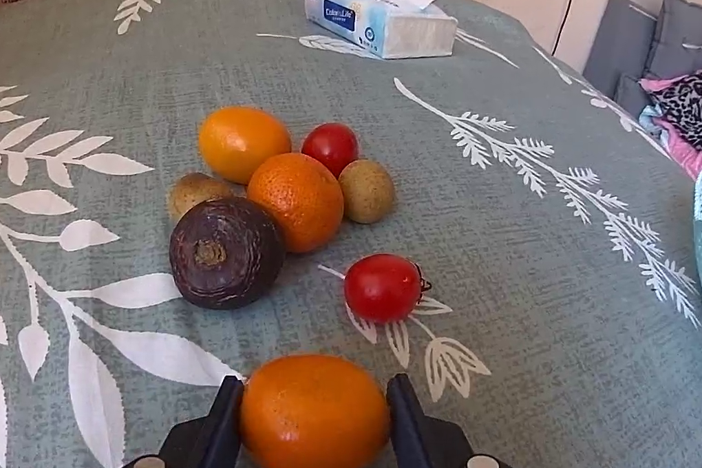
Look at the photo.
The width across the red tomato works out to 2.8 centimeters.
Between the tissue pack and the red tomato, the one that lies farther from the camera is the tissue pack.
Comparing the dark purple fruit and the orange, the more distant object is the dark purple fruit.
